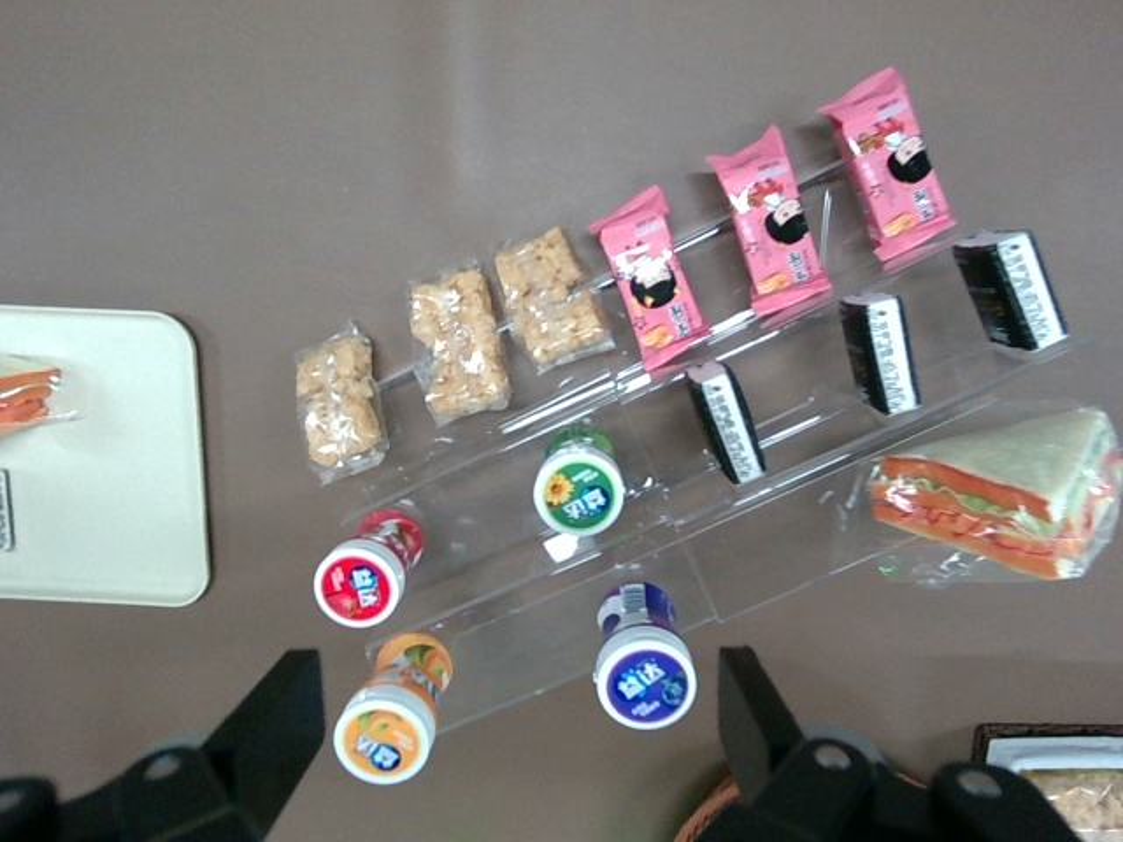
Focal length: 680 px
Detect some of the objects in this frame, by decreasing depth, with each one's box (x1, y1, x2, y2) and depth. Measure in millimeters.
clear plastic display stand: [347, 165, 1076, 730], 614 mm
white tray: [0, 305, 209, 607], 606 mm
wrapped sandwich: [0, 354, 61, 437], 561 mm
packaged beige snack: [295, 325, 388, 484], 533 mm
packaged beige snack: [411, 265, 511, 425], 526 mm
packaged beige snack: [495, 228, 614, 372], 514 mm
pink snack packet: [590, 186, 709, 372], 498 mm
pink snack packet: [707, 126, 832, 316], 475 mm
pink snack packet: [819, 67, 955, 261], 467 mm
red and white bottle: [314, 510, 425, 628], 432 mm
orange and white bottle: [333, 633, 453, 784], 379 mm
wrapped sandwich: [870, 409, 1121, 579], 328 mm

